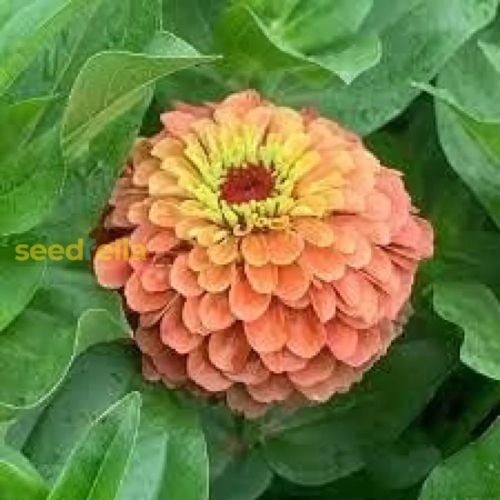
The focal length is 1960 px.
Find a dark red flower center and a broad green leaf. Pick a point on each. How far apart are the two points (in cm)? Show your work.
Dark red flower center: at (247, 184), depth ≈ 51.4 cm
Broad green leaf: at (357, 416), depth ≈ 57.0 cm
Difference in the image plane ≈ 7.3 cm
Depth difference = 57.0 − 51.4 = 5.6 cm
Straight-line distance = √(difference in the image plane² + depth difference²) = √(7.3² + 5.6²) = 9.2 cm
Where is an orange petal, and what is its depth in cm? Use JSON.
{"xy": [268, 330], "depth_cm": 49.4}
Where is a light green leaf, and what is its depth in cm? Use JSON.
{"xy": [115, 90], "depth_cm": 48.9}
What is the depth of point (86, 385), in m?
0.523
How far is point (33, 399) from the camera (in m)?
0.480
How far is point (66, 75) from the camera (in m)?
0.519
